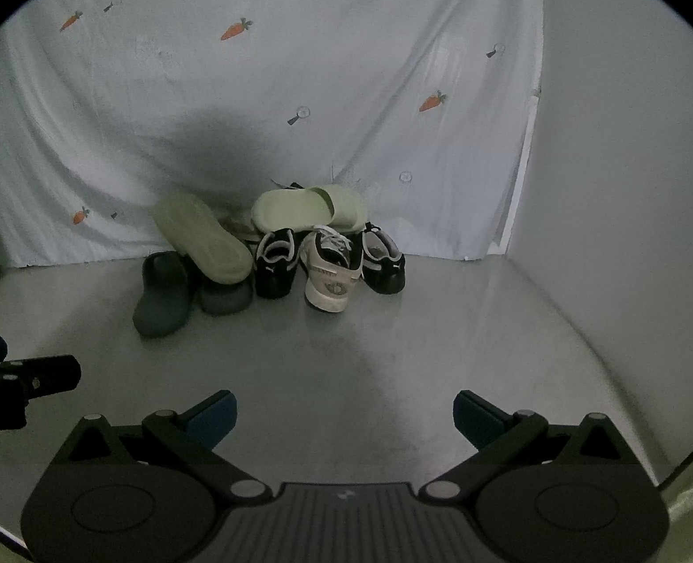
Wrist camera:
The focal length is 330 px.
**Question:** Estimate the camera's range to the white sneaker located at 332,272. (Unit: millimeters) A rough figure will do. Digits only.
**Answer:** 511

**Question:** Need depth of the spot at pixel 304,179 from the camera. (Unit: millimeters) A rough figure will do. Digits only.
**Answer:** 712

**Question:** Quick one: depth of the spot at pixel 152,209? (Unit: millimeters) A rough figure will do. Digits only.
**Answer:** 675

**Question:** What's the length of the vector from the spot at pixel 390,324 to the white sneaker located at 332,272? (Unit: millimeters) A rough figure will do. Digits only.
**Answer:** 128

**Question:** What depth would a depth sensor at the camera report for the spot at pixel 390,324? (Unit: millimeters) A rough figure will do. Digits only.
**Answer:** 536

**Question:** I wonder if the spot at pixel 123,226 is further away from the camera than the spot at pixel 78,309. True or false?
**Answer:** true

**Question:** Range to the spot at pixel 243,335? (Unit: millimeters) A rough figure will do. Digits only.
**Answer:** 488

